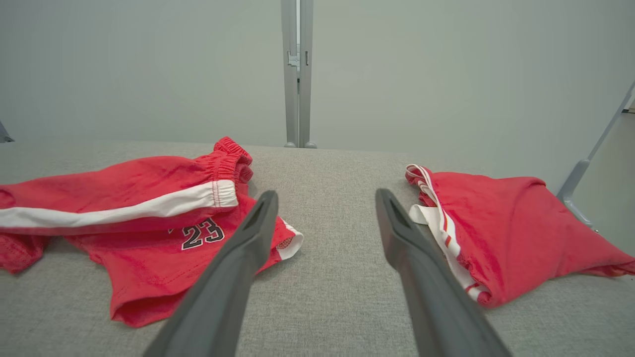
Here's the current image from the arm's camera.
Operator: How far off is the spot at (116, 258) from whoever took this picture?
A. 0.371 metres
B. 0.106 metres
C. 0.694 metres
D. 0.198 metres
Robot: D
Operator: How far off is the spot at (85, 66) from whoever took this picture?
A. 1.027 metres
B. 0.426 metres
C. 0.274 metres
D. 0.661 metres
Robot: D
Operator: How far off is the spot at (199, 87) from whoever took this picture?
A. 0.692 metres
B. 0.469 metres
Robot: A
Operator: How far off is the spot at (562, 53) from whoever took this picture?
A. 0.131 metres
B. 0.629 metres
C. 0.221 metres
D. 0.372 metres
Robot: B
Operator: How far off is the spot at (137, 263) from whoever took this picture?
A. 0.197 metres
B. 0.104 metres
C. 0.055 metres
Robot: A
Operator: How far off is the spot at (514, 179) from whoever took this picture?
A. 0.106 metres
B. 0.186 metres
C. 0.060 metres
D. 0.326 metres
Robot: D
